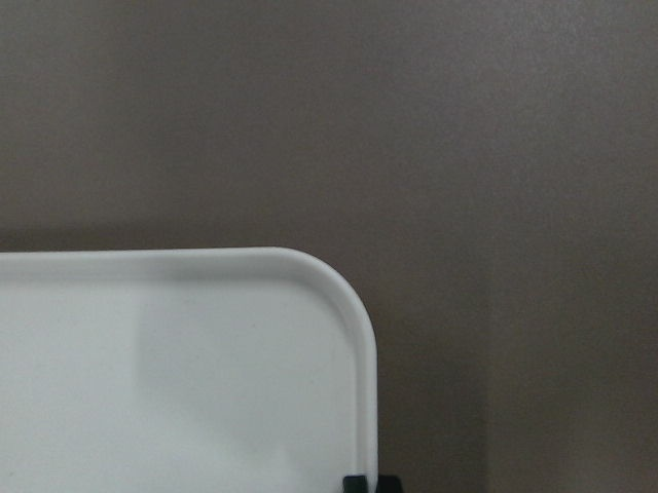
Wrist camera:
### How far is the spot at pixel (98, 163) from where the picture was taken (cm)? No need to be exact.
20

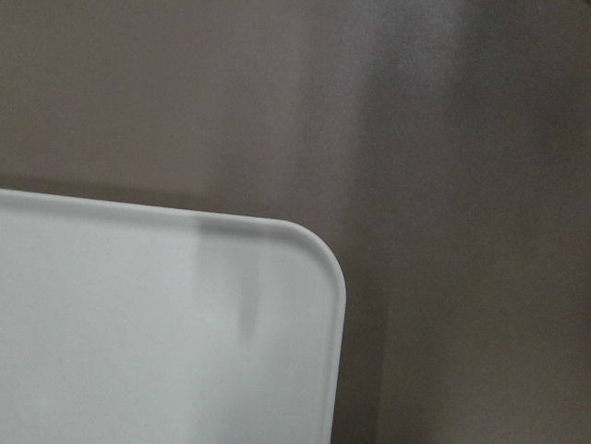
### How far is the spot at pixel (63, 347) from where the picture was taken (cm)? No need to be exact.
23

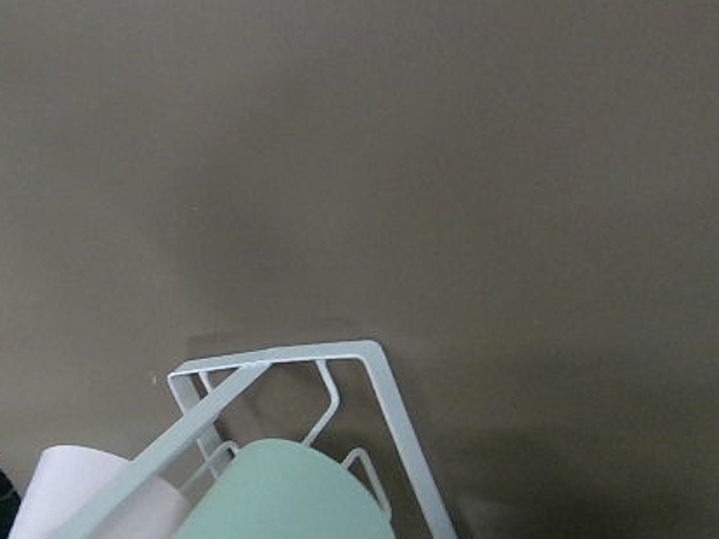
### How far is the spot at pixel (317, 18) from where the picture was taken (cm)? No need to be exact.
31

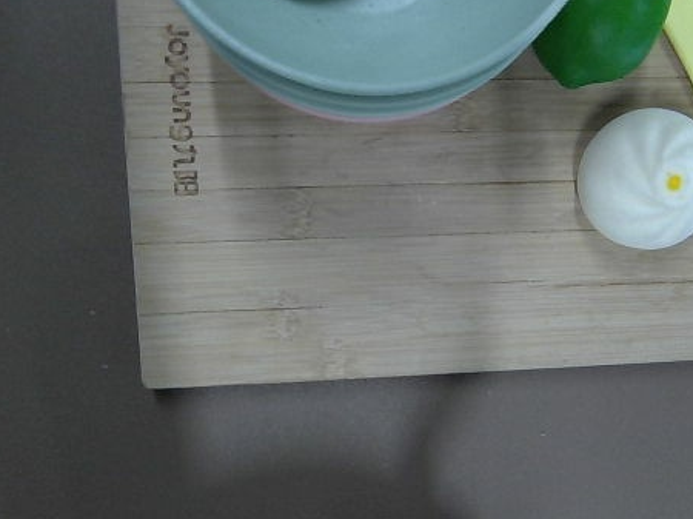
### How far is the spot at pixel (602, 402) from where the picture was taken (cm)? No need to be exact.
34

